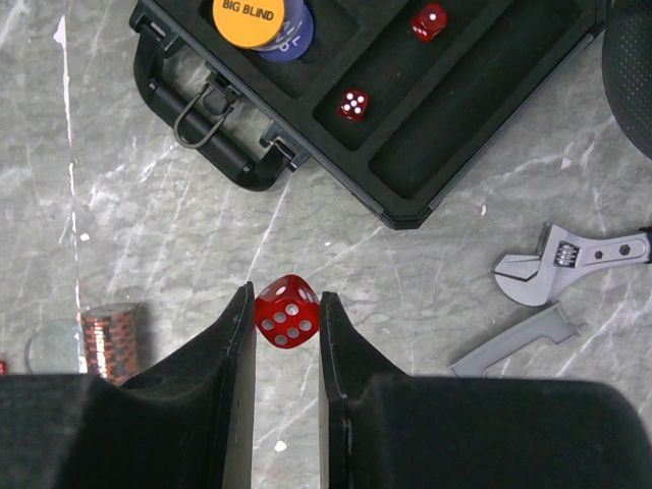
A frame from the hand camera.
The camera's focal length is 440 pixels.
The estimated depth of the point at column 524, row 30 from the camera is 319 millimetres.
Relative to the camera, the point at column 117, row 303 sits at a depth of 366 millimetres.
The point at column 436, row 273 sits 369 millimetres from the camera.
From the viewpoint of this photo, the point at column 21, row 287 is 364 millimetres away.
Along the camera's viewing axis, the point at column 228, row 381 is 73 millimetres out.
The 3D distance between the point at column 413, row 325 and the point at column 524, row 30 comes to 238 millimetres.
